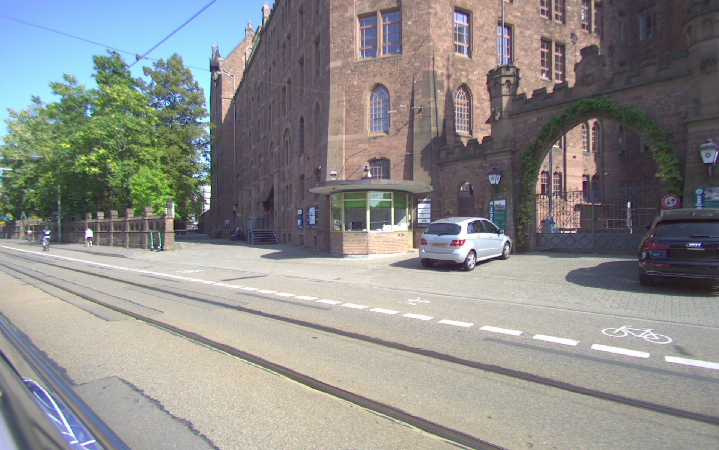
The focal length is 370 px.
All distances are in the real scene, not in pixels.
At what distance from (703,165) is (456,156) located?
860cm

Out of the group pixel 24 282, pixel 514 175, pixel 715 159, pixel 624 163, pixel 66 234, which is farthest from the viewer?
pixel 66 234

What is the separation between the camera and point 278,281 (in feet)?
35.7

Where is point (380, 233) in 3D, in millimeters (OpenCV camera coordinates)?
(1124, 402, 15837)

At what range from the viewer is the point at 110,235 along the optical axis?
101ft

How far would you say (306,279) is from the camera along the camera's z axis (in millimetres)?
11578

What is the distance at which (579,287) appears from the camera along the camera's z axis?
862cm

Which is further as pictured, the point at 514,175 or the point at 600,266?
the point at 514,175

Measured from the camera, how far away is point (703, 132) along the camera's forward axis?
10903 mm

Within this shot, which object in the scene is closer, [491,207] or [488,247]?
[488,247]

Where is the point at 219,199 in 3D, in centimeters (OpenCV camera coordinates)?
(-2015, -355, 5595)

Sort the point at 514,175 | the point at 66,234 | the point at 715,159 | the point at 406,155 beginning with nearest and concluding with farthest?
the point at 715,159 < the point at 514,175 < the point at 406,155 < the point at 66,234

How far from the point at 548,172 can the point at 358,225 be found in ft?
29.4

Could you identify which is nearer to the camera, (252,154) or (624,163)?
(624,163)

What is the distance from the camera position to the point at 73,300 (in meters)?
8.17

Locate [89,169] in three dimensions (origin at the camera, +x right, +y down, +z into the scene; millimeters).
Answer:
(-22584, -4494, 31920)

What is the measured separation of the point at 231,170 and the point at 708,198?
51.3m

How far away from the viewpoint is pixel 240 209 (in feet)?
160

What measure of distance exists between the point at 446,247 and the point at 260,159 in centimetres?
2785

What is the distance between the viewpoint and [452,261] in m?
11.5

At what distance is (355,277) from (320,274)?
1.41 m

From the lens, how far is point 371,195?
1581 cm

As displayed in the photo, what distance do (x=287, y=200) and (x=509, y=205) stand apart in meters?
18.7
